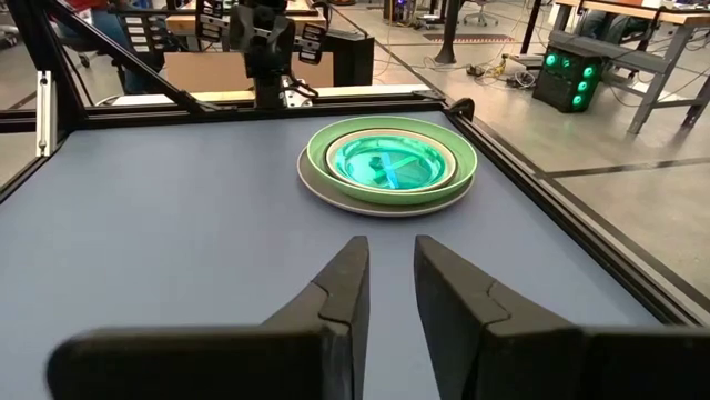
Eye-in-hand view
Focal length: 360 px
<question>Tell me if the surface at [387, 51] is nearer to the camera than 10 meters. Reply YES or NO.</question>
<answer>YES</answer>
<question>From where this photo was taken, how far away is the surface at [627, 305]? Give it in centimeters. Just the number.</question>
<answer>35.6</answer>
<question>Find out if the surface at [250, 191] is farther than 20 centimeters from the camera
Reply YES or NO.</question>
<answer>YES</answer>
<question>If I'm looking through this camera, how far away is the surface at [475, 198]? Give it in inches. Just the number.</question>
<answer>19.9</answer>
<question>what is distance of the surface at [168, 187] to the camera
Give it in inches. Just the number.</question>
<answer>20.2</answer>
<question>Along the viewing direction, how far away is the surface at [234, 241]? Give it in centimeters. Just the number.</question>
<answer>41.8</answer>
